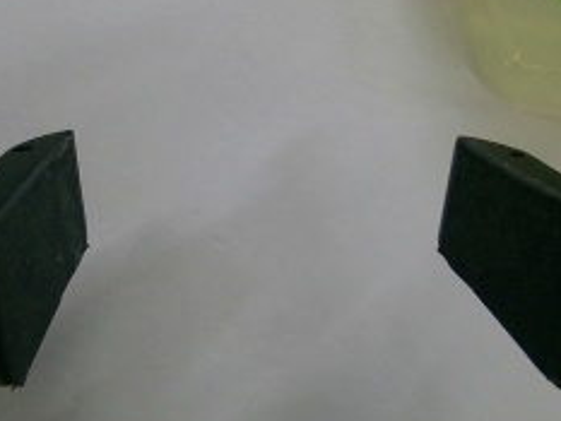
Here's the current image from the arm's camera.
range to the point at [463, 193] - 0.10 m
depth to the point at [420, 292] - 0.15 m
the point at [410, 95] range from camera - 0.19 m
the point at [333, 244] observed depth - 0.15 m
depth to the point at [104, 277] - 0.12 m
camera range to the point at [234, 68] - 0.16 m
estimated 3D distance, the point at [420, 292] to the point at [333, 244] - 0.03 m
